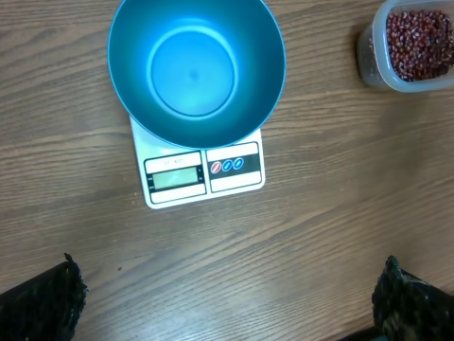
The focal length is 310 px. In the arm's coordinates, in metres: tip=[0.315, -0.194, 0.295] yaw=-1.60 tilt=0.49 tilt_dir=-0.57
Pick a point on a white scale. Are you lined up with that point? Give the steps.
White scale: pixel (188, 175)
Where the gripper would land: (170, 188)
Offset right in the image: about 0.022 m
Offset up in the image: about 0.016 m
Image right, in the arm's axes = (cos(yaw), sin(yaw)) = (cos(-1.60), sin(-1.60)) = (-0.029, -1.000)
Image up, in the arm's axes = (-sin(yaw), cos(yaw)) = (1.000, -0.029)
Move = offset right * image right + offset up * image up = 0.022 * (-0.029, -1.000) + 0.016 * (1.000, -0.029) = (0.015, -0.022) m
Target = tip + move = (0.315, -0.194) + (0.015, -0.022) = (0.330, -0.216) m
Distance to move = sqrt(0.015^2 + (-0.022)^2) = 0.027 m
Lined up (within 0.02 m)? 0.027 >= 0.02, so no
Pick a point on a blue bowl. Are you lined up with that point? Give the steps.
Blue bowl: pixel (197, 51)
Where the gripper would land: (170, 188)
Offset right in the image: about 0.027 m
Offset up in the image: about 0.158 m
Image right, in the arm's axes = (cos(yaw), sin(yaw)) = (cos(-1.60), sin(-1.60)) = (-0.029, -1.000)
Image up, in the arm's axes = (-sin(yaw), cos(yaw)) = (1.000, -0.029)
Move = offset right * image right + offset up * image up = 0.027 * (-0.029, -1.000) + 0.158 * (1.000, -0.029) = (0.157, -0.032) m
Target = tip + move = (0.315, -0.194) + (0.157, -0.032) = (0.472, -0.226) m
Distance to move = sqrt(0.157^2 + (-0.032)^2) = 0.160 m
Lined up (within 0.02 m)? 0.160 >= 0.02, so no
